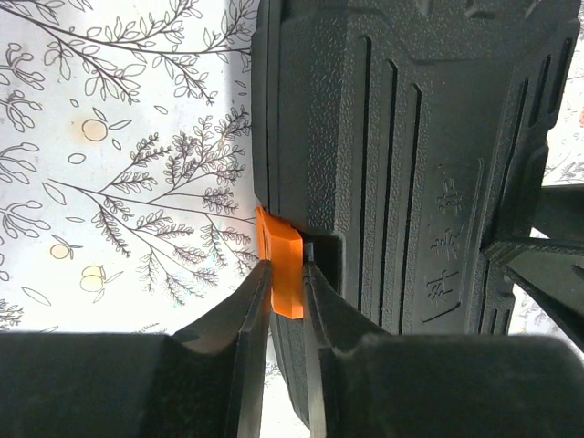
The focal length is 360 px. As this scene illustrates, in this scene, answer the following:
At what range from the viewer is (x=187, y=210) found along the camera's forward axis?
171mm

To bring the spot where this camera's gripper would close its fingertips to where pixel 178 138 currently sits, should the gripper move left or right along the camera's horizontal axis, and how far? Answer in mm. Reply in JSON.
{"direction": "left", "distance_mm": 48}

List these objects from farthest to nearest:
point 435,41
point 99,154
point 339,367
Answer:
point 99,154 → point 435,41 → point 339,367

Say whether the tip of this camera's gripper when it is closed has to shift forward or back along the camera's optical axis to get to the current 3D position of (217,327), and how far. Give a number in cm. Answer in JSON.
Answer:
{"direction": "back", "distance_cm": 7.0}

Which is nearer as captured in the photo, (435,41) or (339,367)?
(339,367)

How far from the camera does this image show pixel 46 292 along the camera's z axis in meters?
0.15

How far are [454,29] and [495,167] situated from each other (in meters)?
0.07

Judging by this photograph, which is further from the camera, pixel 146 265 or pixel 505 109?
pixel 146 265

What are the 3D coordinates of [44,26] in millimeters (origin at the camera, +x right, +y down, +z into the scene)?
(-89, -71, 126)

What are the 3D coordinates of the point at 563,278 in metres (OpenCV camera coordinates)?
(0.120, 0.025, 0.156)

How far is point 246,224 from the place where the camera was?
18.8 cm

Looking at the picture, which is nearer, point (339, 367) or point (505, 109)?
point (339, 367)

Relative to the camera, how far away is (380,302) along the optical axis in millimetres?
156

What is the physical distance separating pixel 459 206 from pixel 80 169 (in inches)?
6.44

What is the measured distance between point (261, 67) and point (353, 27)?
1.71 inches

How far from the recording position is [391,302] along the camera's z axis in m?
0.16

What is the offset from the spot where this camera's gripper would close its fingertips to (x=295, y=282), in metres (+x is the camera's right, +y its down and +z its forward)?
(0.004, 0.004, -0.011)

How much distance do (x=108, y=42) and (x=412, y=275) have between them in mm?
158

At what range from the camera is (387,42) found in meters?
0.12

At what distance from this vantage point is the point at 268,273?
0.13 meters

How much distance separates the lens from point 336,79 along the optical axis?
115 mm

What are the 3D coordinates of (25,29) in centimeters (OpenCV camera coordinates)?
(-9.5, -6.8, 12.4)

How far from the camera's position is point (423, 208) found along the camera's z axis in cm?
14.9

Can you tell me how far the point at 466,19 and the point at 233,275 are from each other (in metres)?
0.16

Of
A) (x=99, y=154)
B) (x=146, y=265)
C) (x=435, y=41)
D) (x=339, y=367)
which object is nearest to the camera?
(x=339, y=367)

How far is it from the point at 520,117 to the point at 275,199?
116 millimetres

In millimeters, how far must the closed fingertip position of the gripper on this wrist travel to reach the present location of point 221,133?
70
